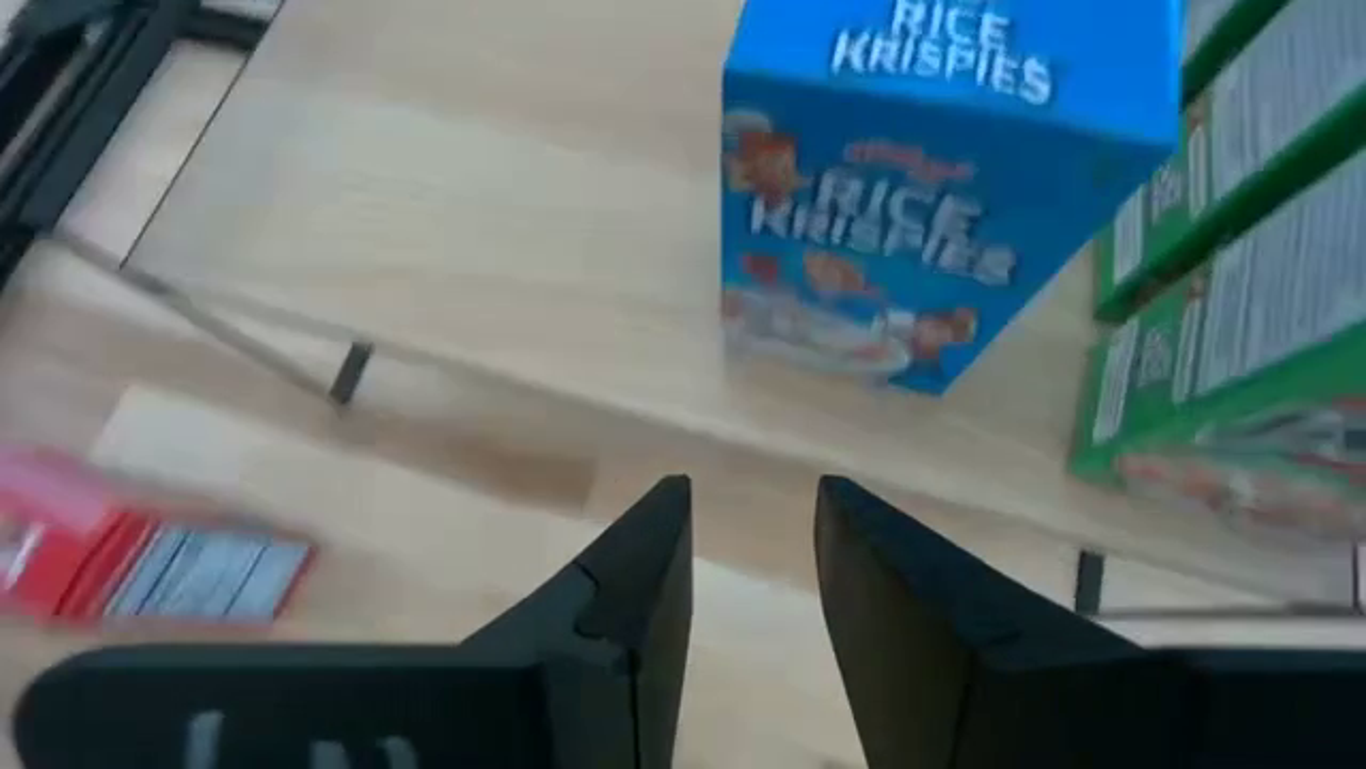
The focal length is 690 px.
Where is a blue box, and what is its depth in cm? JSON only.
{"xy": [950, 193], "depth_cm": 12.6}
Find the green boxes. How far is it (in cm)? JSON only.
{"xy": [1239, 255], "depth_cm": 15.2}
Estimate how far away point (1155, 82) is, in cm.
10.7
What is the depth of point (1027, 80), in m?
0.108
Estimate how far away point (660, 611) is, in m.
0.071
